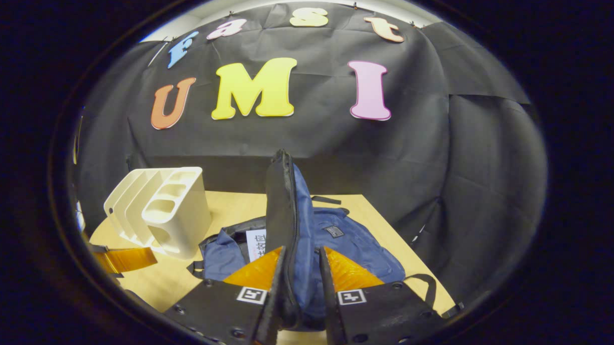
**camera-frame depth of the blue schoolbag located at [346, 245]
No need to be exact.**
Around 12 inches

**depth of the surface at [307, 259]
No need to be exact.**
Around 5 inches

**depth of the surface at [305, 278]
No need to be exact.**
Around 4 inches

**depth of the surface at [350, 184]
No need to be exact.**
Around 27 inches

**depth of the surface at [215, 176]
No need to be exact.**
Around 25 inches

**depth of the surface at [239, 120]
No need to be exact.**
Around 24 inches

